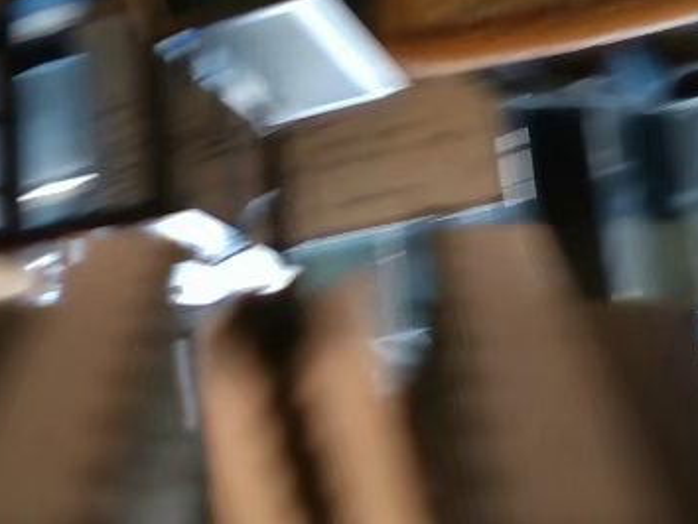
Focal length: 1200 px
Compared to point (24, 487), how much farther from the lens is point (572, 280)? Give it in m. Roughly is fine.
2.2
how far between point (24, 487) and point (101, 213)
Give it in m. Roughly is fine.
1.6
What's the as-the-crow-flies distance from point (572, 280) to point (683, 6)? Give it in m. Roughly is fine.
1.1
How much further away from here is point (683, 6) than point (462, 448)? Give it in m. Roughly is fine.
1.1
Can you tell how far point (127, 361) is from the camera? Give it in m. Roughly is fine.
0.1
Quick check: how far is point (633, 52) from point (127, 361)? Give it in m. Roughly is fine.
1.8
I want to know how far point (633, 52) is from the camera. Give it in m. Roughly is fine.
1.8
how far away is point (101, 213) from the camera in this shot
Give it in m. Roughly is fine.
1.7
